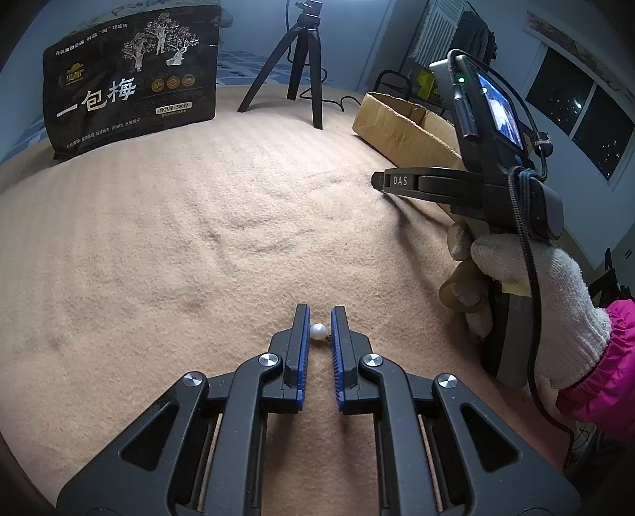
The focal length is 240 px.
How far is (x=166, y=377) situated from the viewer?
8.7 cm

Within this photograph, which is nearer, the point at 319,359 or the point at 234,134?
the point at 319,359

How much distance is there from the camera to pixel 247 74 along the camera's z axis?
1.811ft

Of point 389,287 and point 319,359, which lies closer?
point 319,359

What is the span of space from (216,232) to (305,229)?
0.062m

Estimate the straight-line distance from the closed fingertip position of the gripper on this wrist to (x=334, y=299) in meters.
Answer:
0.015

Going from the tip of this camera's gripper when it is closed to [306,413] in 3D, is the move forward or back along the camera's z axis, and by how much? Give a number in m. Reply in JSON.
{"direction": "back", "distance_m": 0.036}

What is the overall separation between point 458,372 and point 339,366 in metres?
0.100

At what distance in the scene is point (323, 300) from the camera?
0.138 meters

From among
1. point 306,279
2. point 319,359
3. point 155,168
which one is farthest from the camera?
point 155,168

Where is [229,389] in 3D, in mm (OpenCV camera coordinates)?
(-28, 44, 64)

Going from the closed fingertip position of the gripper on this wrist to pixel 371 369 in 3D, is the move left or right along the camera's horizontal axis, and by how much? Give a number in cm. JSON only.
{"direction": "right", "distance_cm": 1.8}

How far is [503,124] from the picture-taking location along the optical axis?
0.097 m

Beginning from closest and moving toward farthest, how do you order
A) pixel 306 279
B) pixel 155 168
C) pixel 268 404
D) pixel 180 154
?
pixel 268 404 < pixel 306 279 < pixel 155 168 < pixel 180 154

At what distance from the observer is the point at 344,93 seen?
52.1 centimetres

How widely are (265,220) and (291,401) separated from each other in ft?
0.413

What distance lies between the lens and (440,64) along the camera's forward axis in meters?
0.109

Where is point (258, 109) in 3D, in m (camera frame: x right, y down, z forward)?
(-0.090, -0.211, 0.318)

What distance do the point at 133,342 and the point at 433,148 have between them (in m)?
0.293

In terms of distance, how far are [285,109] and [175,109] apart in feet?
0.570

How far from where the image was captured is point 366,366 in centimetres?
7.7

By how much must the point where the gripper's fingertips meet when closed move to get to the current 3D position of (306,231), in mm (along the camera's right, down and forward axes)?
(-8, -48, 41)

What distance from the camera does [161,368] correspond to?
0.291 feet

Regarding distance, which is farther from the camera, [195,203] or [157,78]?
[157,78]

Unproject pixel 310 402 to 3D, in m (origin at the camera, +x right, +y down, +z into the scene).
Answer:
(-0.004, 0.071, 0.098)

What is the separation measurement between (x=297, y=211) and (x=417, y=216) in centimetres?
11.7

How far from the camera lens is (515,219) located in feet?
0.276
